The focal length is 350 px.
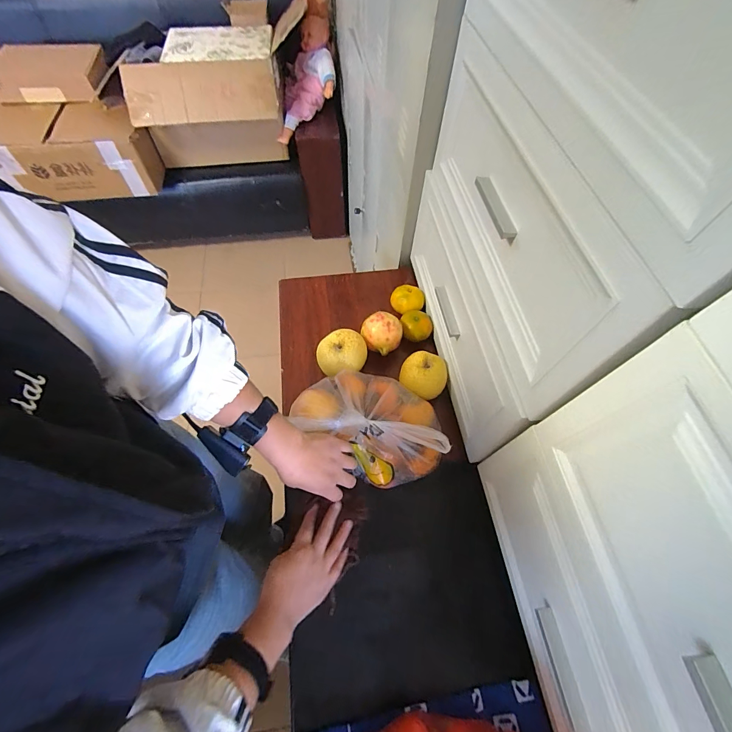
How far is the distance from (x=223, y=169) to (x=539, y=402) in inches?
65.19

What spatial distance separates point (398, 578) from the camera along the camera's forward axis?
0.53 m

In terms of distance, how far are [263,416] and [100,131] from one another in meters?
1.52

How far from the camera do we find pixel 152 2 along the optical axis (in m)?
1.39

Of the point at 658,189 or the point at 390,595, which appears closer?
the point at 658,189

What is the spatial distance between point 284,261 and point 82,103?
93.7cm

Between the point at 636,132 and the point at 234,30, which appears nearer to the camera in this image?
the point at 636,132

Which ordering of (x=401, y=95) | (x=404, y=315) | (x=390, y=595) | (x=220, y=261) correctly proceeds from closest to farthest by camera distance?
(x=390, y=595) < (x=404, y=315) < (x=401, y=95) < (x=220, y=261)

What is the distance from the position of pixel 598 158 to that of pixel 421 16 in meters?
1.18

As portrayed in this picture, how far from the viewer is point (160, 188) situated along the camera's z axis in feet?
4.77

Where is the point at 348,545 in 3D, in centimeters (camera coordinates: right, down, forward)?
(-2.6, 26.8, 53.1)

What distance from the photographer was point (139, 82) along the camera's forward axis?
1220 millimetres

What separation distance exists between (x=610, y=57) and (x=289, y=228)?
1676 millimetres

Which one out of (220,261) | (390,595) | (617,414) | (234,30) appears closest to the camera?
(617,414)

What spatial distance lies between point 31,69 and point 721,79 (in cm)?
200.8

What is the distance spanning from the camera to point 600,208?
10.69 inches

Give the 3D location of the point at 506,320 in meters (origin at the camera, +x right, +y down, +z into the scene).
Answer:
(0.173, -0.056, 0.438)

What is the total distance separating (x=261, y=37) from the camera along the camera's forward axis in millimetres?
1293

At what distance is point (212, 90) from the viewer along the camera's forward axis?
1.24 meters

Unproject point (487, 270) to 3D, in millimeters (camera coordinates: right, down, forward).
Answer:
(162, -127, 471)

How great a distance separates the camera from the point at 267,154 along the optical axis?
1.49 metres

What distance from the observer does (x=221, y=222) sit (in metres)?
1.71
